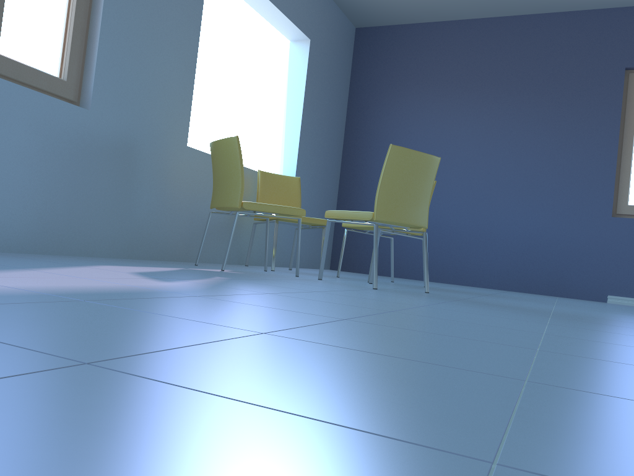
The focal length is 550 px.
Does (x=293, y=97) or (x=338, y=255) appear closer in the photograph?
(x=293, y=97)

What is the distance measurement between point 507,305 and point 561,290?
2.52 meters

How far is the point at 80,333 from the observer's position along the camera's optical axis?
70 centimetres

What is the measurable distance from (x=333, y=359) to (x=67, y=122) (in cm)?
231

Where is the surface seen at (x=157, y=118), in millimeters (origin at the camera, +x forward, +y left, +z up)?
(3110, 903, 679)

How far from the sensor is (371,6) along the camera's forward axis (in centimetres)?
514

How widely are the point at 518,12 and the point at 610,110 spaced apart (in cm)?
121

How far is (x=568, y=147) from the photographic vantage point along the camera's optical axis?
475 centimetres

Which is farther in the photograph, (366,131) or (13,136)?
(366,131)

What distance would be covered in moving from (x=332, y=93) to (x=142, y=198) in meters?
2.74

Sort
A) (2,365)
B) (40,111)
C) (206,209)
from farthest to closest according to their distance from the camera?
(206,209), (40,111), (2,365)

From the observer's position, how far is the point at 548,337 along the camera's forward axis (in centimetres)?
127

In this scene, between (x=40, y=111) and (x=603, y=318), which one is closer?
(x=603, y=318)

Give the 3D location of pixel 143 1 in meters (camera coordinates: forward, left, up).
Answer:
(2.93, 0.93, 1.26)

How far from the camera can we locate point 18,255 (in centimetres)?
222

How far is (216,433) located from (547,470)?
231mm

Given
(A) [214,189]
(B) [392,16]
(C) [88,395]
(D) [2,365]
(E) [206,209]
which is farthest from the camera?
(B) [392,16]

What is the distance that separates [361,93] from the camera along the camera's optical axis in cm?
557

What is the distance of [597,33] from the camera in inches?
186

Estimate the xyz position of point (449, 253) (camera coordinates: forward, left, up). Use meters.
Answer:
(5.10, -1.23, -0.14)

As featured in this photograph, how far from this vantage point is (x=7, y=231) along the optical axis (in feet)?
7.66

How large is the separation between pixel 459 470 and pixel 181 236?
3.17m

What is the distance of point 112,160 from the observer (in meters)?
2.84
